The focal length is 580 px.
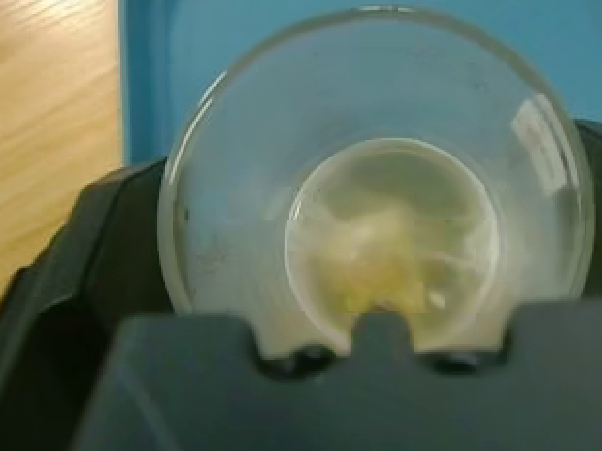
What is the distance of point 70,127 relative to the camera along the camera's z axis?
0.664ft

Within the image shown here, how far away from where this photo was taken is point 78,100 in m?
0.203

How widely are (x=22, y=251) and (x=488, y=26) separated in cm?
16.8

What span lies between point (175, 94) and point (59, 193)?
0.050 metres

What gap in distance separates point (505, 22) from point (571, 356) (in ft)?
0.509

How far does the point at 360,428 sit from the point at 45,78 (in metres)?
0.195

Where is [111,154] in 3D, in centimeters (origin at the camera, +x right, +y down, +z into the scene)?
(-6.2, -2.4, 19.8)

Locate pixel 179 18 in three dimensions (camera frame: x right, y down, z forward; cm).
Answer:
(-4.1, -7.1, 20.0)

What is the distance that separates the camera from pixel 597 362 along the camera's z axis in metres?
0.050

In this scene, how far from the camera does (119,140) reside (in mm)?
198

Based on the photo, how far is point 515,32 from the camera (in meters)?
0.178

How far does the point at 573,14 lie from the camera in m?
0.175

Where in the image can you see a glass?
(375, 187)

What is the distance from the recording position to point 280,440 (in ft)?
0.163

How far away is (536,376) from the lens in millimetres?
50
